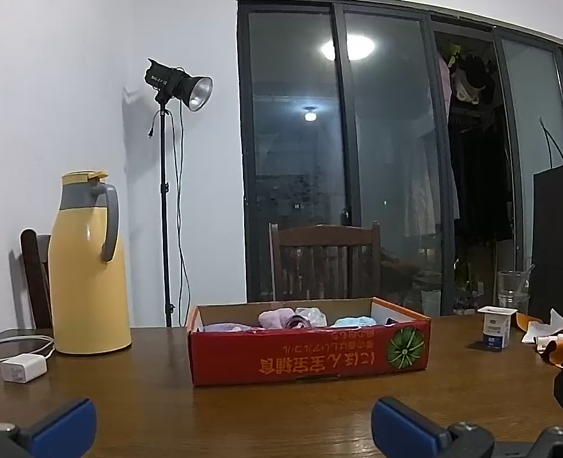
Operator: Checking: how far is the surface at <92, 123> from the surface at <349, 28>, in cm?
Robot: about 162.9 cm
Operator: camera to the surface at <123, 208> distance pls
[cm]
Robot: about 205.6 cm
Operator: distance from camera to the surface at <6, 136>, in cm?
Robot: about 90.5 cm
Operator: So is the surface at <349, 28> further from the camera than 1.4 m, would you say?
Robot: yes
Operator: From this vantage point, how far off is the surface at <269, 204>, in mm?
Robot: about 2371 mm
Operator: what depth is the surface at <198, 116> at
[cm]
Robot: about 220.5 cm
